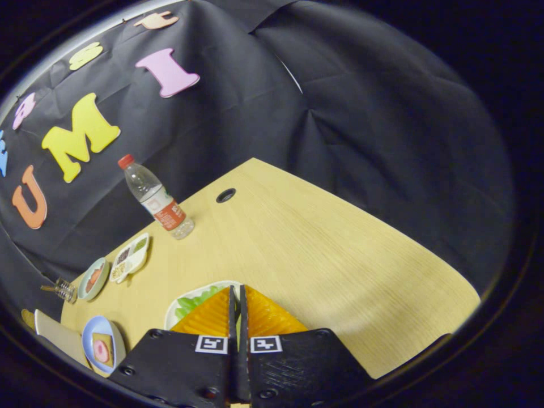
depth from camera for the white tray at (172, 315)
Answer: 7.0 in
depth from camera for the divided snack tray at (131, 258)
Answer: 13.7 in
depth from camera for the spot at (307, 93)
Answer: 27.4 in
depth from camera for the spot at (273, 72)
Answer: 25.7 in
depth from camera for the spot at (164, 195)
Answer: 13.4 in
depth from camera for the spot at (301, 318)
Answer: 6.1 in
